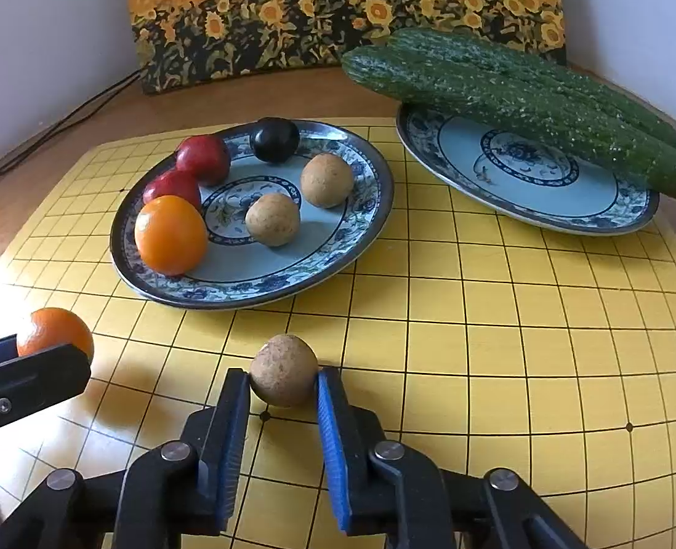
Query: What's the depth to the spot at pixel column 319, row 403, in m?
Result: 0.105 m
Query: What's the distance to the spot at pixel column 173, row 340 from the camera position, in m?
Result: 0.145 m
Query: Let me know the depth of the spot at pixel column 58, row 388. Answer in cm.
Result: 9.3 cm
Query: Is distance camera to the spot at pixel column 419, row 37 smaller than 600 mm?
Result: yes
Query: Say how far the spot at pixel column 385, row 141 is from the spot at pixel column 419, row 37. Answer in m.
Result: 0.093 m
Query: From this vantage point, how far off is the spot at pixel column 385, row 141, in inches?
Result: 9.2 in
